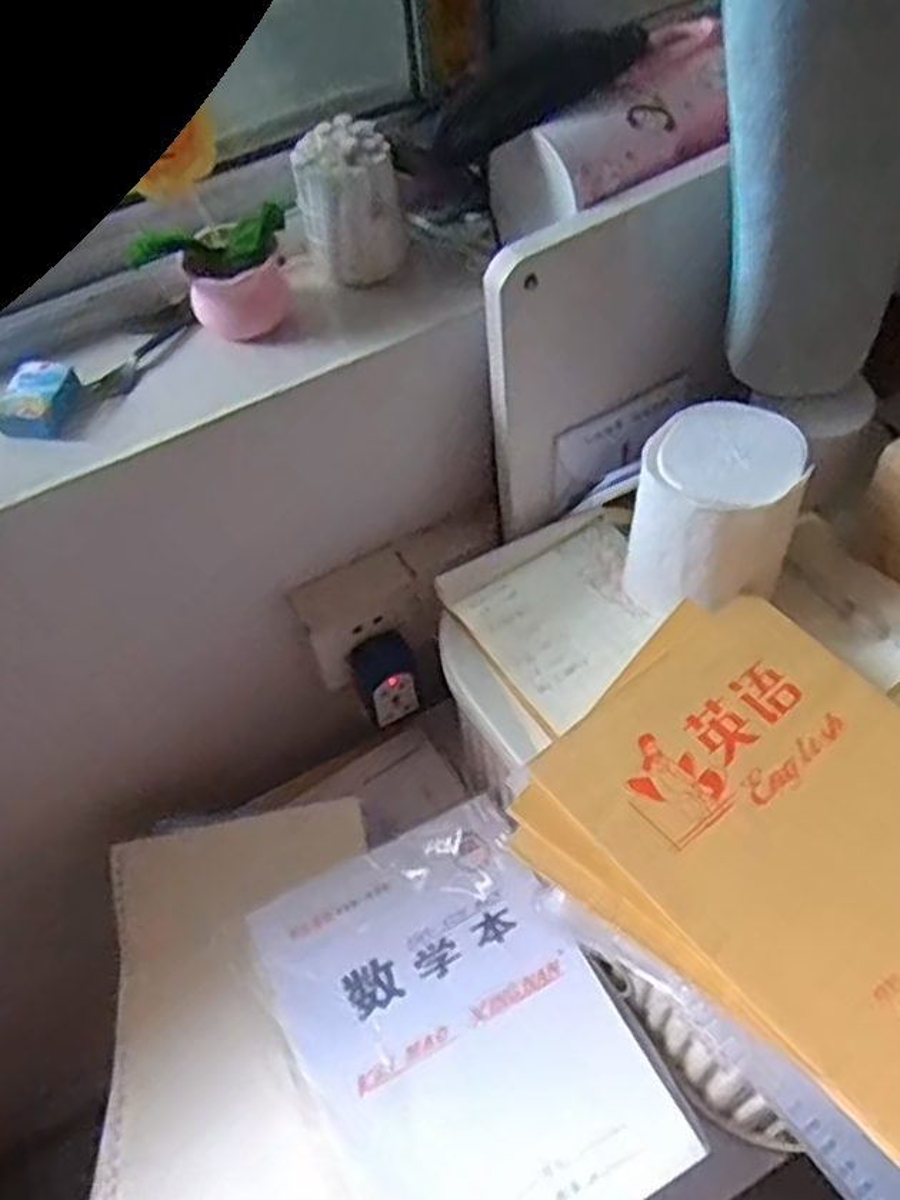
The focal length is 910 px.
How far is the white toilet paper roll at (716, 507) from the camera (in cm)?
55.6
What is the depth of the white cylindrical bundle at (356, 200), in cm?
54.2
